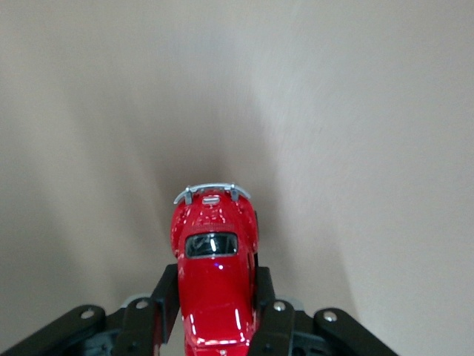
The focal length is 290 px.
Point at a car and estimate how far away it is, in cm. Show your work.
Position in the image: (215, 226)
Opposite edges: (178, 269), (255, 269)
Span in the image = 255 - 178 = 77 px
Physical span ≈ 3.7 cm
Depth = focal length · physical span / span in the image = 290 · 3.7 / 77 = 13.9 cm
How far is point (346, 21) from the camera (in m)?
0.195
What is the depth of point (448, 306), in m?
0.225
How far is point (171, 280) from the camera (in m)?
0.139
